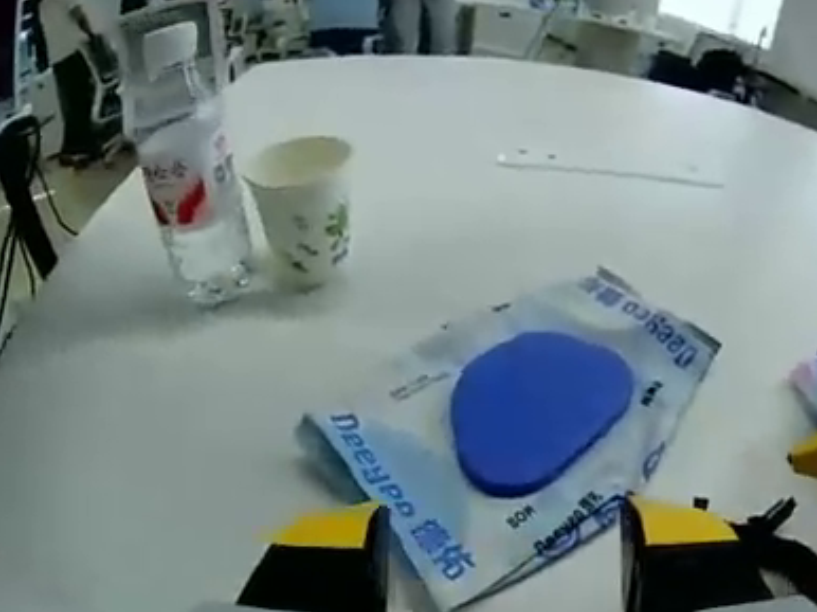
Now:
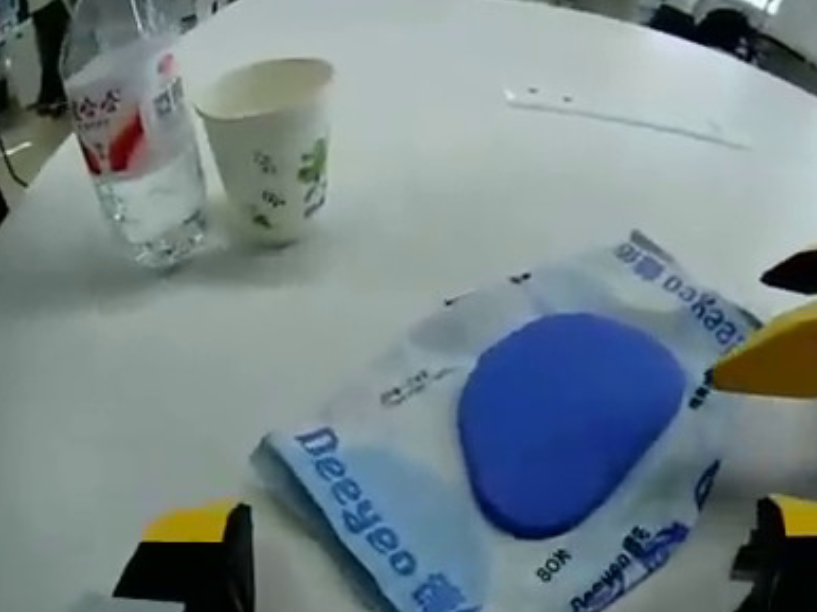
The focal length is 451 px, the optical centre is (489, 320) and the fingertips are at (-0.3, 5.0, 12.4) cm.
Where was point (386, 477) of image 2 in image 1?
[394, 449]
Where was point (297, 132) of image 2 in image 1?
[325, 197]
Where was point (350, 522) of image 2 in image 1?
[368, 477]
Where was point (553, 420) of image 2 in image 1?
[523, 410]
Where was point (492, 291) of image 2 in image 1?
[478, 317]
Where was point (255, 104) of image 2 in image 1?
[293, 176]
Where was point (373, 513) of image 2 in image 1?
[384, 473]
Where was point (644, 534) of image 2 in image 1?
[598, 497]
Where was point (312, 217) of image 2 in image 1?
[337, 264]
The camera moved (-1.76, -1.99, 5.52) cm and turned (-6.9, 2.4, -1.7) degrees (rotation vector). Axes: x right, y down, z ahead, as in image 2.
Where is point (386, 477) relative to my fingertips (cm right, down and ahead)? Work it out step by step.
Same point in image 1: (394, 449)
Lens distortion: small
With the camera's turn undone = (394, 449) rotated by (6.9, -2.4, 1.7) degrees = (374, 390)
Disparity in y = 390 - 477 = -87 px
Pixels from centre = 390 - 320 = 70 px
Depth = (focal length · move down - pixels from centre · move ahead) / disparity = (451 · (-1.99) - 70 · 5.52) / (-87) = (-897.49 - 386.4) / (-87) = -1283.89 / (-87) = 14.8 cm
Right of the camera ≈ -3.6 cm
Down from the camera ≈ 5.5 cm
Offset = (right, down, depth) - fingertips = (-3.6, 5.5, 14.8) - (-0.3, 5.0, 12.4) = (-3.3, 0.5, 2.4) cm
Would closing now pinch that exact spot? no
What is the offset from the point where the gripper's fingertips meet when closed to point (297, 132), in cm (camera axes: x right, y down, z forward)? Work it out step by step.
Same point in image 1: (325, 197)
Lens distortion: too large to triangulate
Depth ≈ 16.8 cm
Right of the camera ≈ -8.2 cm
Down from the camera ≈ -8.0 cm
Offset = (right, down, depth) - fingertips = (-8.2, -8.0, 16.8) - (-0.3, 5.0, 12.4) = (-7.9, -13.0, 4.4) cm
Would closing now pinch that exact spot? no
